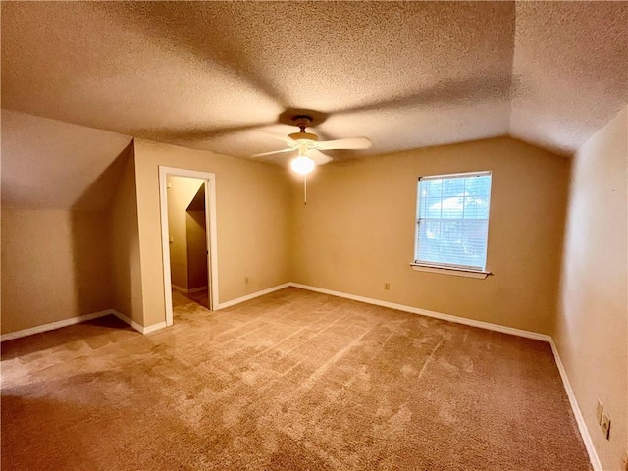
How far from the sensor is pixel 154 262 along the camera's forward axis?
3287mm

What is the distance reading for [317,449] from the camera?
1.61 metres

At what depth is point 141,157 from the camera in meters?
3.07

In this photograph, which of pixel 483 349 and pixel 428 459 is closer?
pixel 428 459

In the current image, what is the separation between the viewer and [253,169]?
4434 mm

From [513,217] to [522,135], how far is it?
917mm

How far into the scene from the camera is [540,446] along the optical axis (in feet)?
5.38

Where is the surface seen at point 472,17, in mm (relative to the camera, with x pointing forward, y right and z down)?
(1156, 704, -971)

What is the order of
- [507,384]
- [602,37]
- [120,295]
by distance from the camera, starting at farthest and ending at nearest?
[120,295]
[507,384]
[602,37]

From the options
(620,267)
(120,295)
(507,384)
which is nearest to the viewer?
(620,267)

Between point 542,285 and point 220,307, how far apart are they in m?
4.24

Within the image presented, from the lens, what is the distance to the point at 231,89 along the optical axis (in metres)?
1.88

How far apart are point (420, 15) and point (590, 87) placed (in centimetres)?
112

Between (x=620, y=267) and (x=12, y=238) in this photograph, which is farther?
(x=12, y=238)

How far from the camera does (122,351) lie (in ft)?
9.18

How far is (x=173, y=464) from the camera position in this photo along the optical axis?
1.51 m

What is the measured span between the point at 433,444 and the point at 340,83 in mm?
2444

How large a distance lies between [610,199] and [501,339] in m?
2.02

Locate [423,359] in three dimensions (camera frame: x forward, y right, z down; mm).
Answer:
(2625, 1104, 1253)

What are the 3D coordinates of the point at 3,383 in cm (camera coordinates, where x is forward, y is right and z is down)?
(227, -271, 129)

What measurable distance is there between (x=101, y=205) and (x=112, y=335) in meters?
1.80

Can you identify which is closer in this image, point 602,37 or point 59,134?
point 602,37

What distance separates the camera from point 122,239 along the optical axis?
11.5ft
